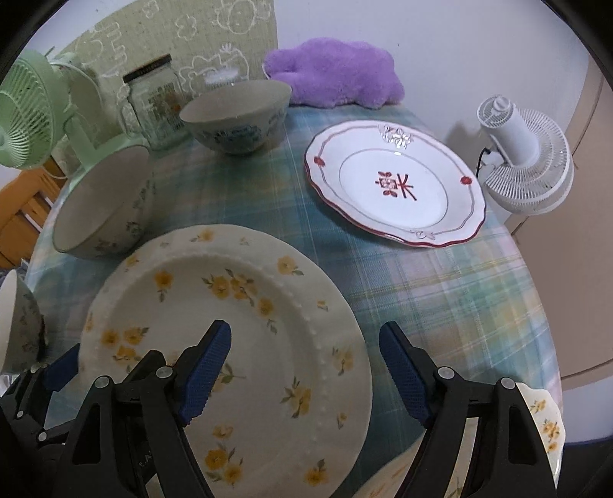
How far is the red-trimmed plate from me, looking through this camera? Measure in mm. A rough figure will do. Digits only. 213
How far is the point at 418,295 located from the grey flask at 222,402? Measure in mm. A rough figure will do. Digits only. can't see any grey flask
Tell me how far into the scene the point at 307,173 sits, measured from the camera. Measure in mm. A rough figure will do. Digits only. 182
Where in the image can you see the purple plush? 333,72
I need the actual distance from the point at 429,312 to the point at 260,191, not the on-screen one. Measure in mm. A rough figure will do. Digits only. 182
